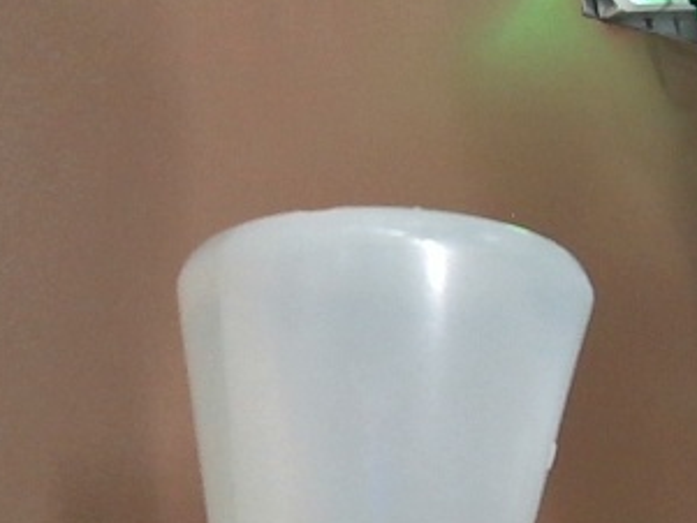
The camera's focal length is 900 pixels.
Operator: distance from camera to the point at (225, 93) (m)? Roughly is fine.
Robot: Approximately 0.36m.
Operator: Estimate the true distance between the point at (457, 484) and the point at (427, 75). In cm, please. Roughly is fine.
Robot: Looks like 35cm.
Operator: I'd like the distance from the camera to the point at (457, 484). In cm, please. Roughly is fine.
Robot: That's 12cm.
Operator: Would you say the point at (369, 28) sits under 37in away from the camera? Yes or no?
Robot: Yes
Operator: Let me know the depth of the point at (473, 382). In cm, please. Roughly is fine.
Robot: 12cm.
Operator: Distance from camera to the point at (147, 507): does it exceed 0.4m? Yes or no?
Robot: No
